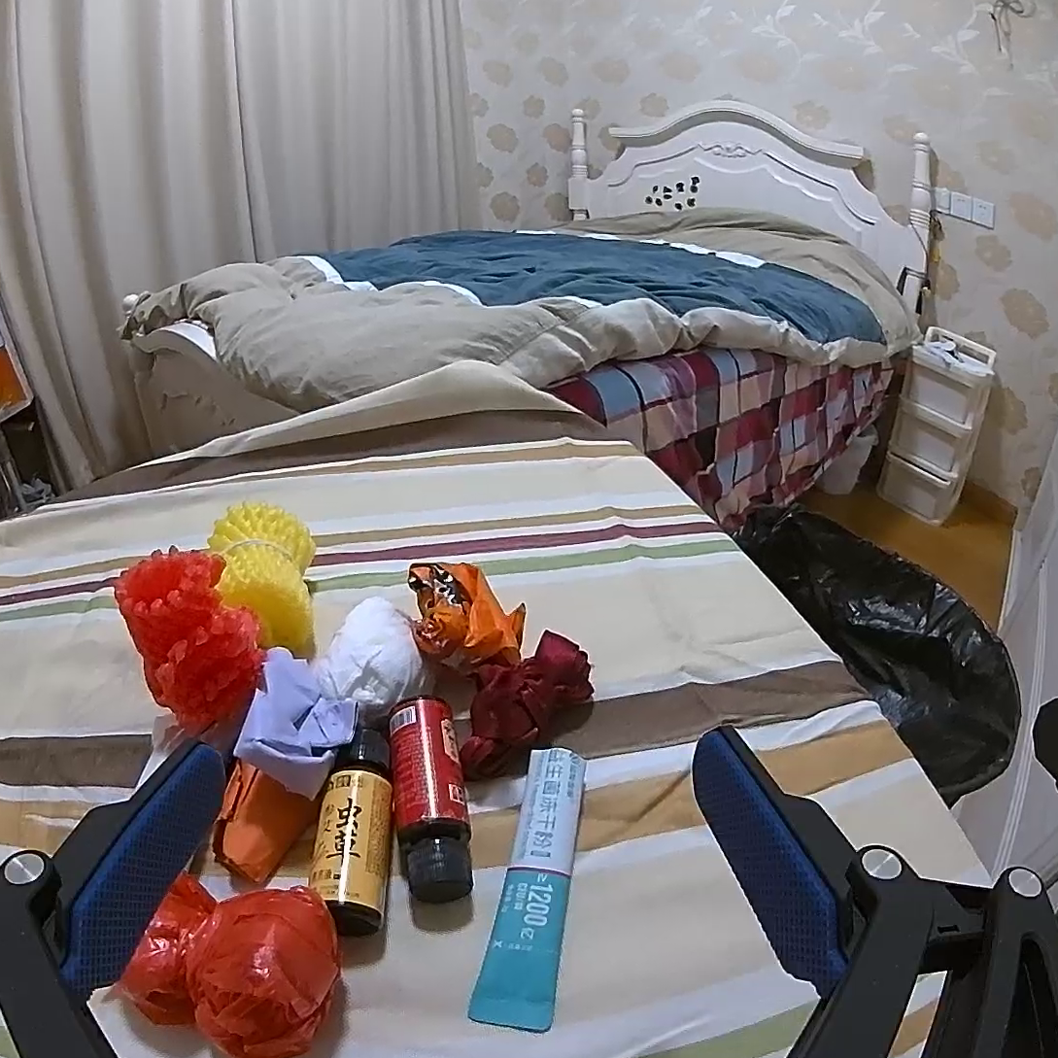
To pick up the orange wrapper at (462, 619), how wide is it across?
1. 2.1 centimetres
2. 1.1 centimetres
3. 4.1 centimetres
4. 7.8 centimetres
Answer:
3
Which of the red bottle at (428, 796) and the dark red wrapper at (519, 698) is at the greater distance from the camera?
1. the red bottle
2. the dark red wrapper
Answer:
2
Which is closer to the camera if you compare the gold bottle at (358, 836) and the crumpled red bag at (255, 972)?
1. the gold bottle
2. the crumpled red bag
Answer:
2
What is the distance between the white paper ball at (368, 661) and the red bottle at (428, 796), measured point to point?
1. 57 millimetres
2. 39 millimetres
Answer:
1
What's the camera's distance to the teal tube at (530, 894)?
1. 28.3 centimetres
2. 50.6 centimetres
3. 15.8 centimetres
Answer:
3
